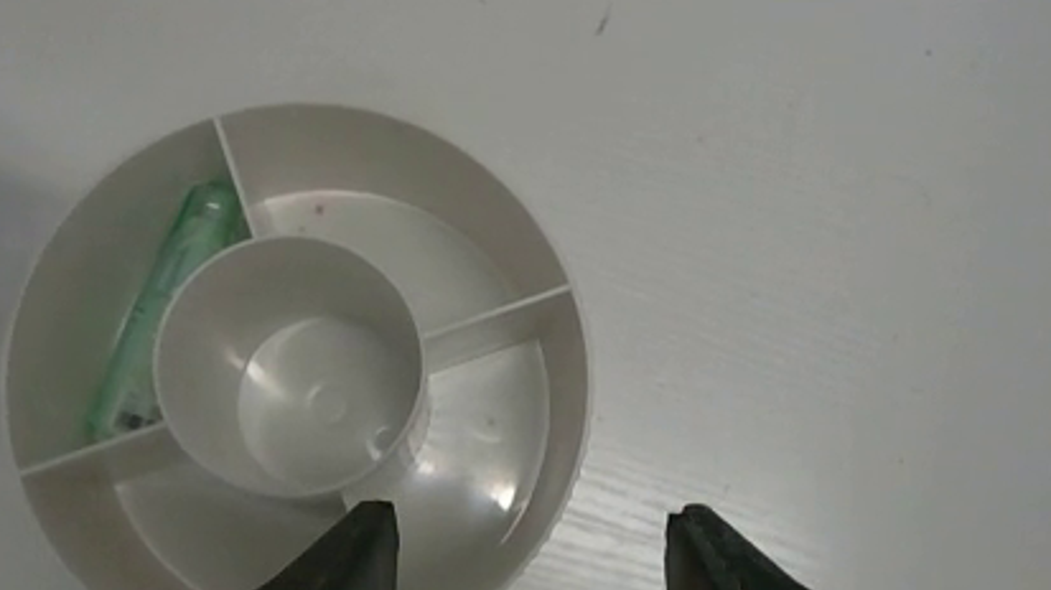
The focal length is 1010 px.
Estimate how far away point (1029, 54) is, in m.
0.396
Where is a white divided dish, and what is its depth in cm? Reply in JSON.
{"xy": [385, 349], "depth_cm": 24.2}
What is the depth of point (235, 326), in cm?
24.0
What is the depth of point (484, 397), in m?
0.326
